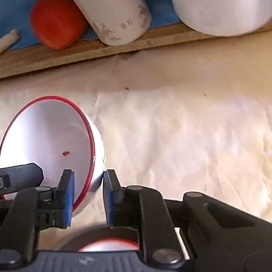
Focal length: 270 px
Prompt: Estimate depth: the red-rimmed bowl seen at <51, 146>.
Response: ~17.7 cm

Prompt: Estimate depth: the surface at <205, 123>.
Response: ~26.8 cm

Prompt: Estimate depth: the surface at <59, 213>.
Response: ~9.9 cm

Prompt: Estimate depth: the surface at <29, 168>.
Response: ~16.6 cm

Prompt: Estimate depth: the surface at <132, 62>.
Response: ~32.9 cm

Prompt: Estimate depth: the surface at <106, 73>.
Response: ~34.4 cm

